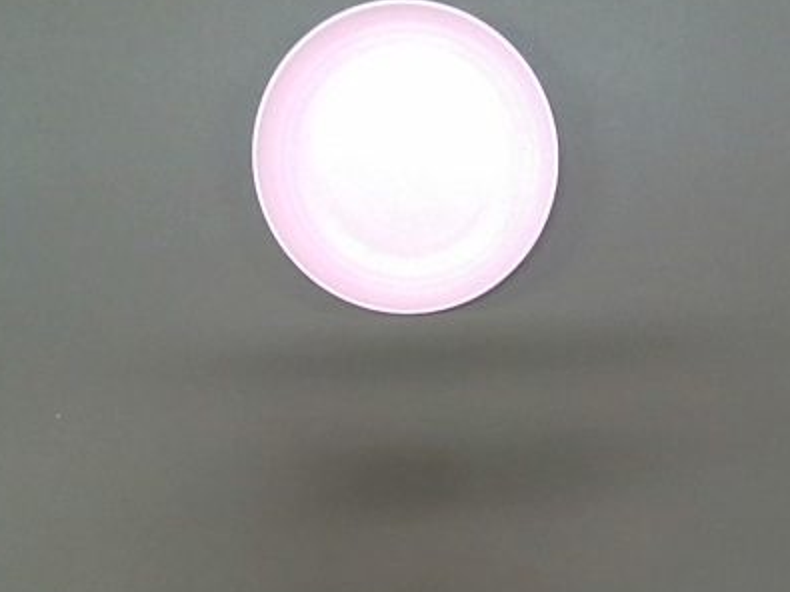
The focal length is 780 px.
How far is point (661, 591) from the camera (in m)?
0.590
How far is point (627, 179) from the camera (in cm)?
52.3
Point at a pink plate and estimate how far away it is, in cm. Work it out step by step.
Pixel: (403, 129)
Endpoints: (405, 1), (405, 313)
Apparent size = 313 - 1 = 312 px
Physical size ~ 19.5 cm
Distance = focal length * physical size / apparent size = 780 * 19.5 / 312 = 48.8 cm
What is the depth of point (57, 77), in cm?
50.6
